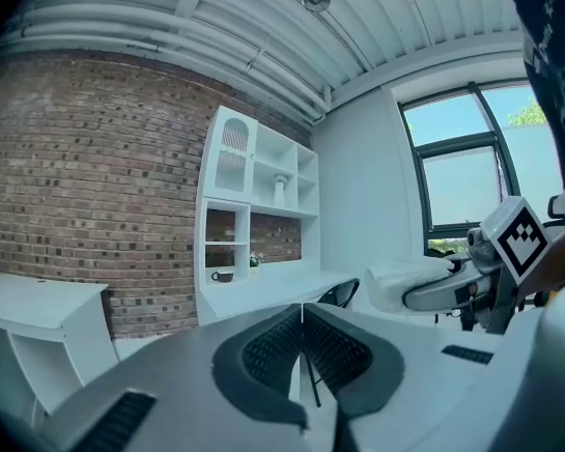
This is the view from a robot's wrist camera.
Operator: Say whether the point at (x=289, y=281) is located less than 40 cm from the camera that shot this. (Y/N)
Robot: N
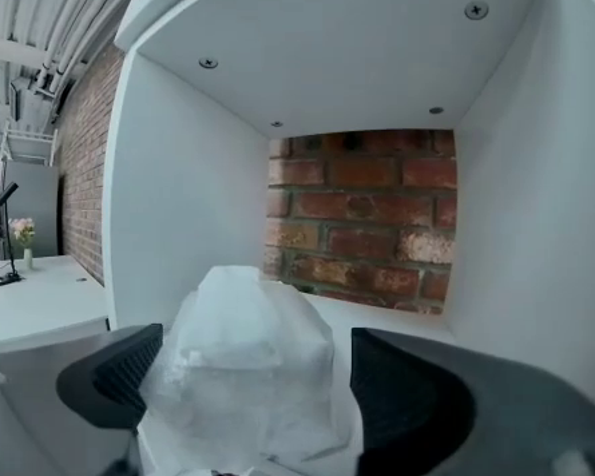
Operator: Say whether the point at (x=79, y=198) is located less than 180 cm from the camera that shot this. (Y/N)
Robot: Y
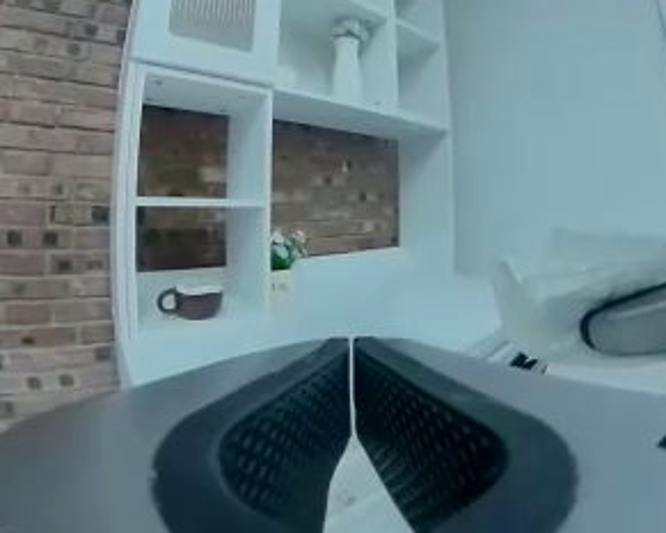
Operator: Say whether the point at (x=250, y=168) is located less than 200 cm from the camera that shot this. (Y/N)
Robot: Y
